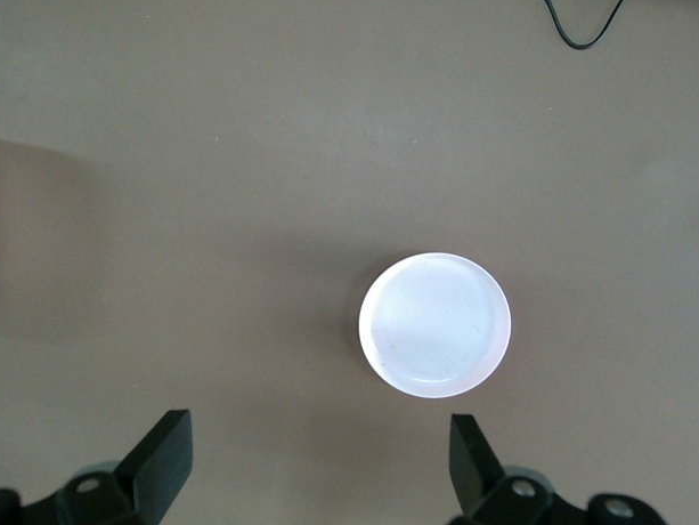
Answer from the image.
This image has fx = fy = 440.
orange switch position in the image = orange switch not found
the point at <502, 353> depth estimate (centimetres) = 54.5
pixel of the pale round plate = <435, 325>
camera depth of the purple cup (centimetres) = not in frame
